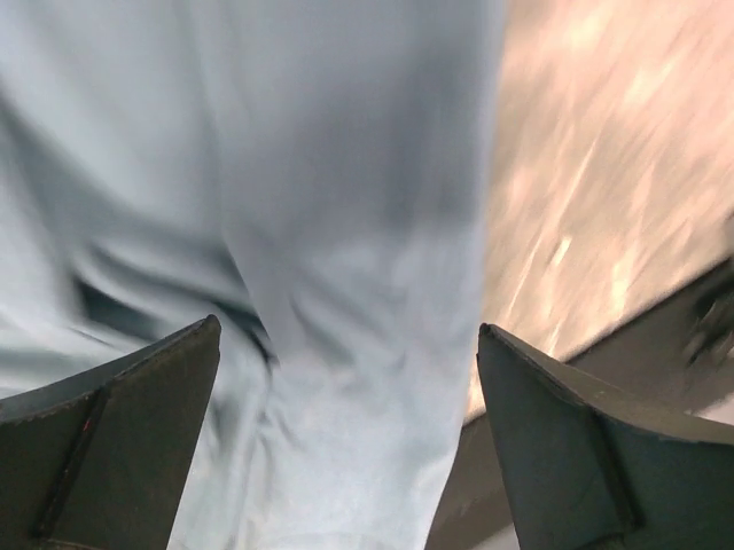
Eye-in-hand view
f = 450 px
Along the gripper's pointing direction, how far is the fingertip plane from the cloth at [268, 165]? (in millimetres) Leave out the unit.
63
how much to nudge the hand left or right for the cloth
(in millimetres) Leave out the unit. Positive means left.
32
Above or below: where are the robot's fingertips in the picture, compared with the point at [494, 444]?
above
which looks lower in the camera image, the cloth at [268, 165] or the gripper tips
the gripper tips
